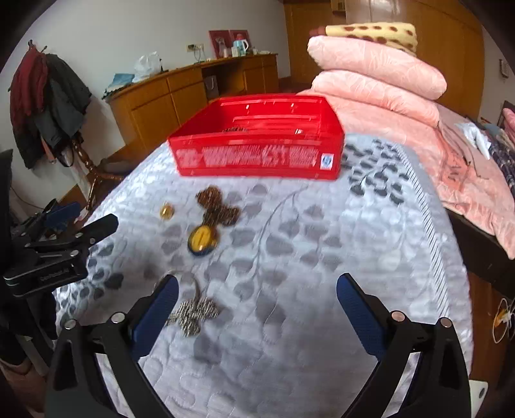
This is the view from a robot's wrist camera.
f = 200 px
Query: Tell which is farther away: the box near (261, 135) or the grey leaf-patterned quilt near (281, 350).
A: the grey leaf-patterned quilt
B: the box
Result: B
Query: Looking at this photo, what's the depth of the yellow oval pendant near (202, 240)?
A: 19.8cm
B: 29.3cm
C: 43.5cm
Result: A
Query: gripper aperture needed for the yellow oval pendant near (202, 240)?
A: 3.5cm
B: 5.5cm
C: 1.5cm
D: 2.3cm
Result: A
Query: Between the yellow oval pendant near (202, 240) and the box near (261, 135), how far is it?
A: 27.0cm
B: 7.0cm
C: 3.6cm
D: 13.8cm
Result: D
